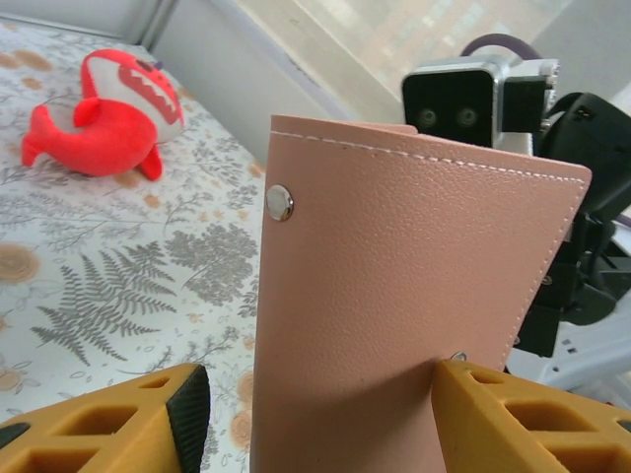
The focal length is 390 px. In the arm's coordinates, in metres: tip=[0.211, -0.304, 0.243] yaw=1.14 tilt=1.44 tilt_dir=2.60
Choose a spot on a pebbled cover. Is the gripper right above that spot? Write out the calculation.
Pebbled cover: pixel (408, 260)
Going straight down, the gripper lands at: (319, 381)
Offset right in the picture ≈ -0.005 m (measured in the arm's xy plane; from this camera angle, the point appears right of the landing spot)
Offset up in the picture ≈ 0.006 m
Picture right, in the arm's axes = (cos(yaw), sin(yaw)) = (cos(1.14), sin(1.14)) = (0.418, 0.909)
Picture up, in the arm's axes = (-sin(yaw), cos(yaw)) = (-0.909, 0.418)
Move = offset right · picture right + offset up · picture up = -0.005 · (0.418, 0.909) + 0.006 · (-0.909, 0.418) = (-0.008, -0.002) m
New position = tip + move = (0.211, -0.304) + (-0.008, -0.002) = (0.203, -0.306) m
Length of the move = √((-0.008)² + (-0.002)²) = 0.008 m
Lined up (within 0.02 m)? 0.008 < 0.02, so yes
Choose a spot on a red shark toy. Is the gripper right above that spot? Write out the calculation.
Red shark toy: pixel (128, 112)
Going straight down, the gripper lands at: (319, 381)
Offset right in the picture ≈ -0.133 m
Offset up in the picture ≈ 0.371 m
Picture right, in the arm's axes = (cos(yaw), sin(yaw)) = (cos(1.14), sin(1.14)) = (0.418, 0.909)
Picture up, in the arm's axes = (-sin(yaw), cos(yaw)) = (-0.909, 0.418)
Move = offset right · picture right + offset up · picture up = -0.133 · (0.418, 0.909) + 0.371 · (-0.909, 0.418) = (-0.393, 0.034) m
New position = tip + move = (0.211, -0.304) + (-0.393, 0.034) = (-0.182, -0.270) m
Length of the move = √((-0.393)² + 0.034²) = 0.394 m
Lined up (within 0.02 m)? 0.394 ≥ 0.02, so no
